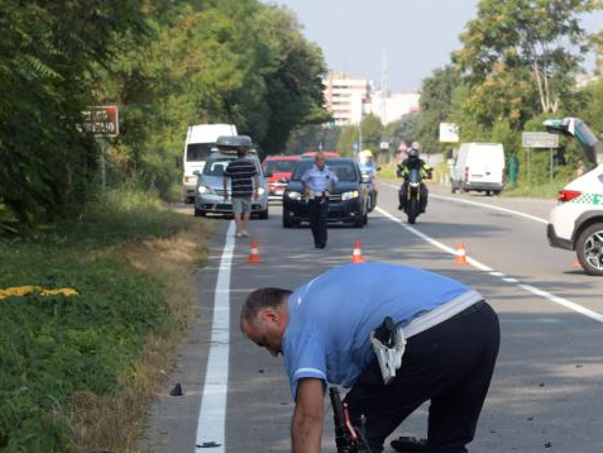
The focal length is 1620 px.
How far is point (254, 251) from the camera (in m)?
25.438
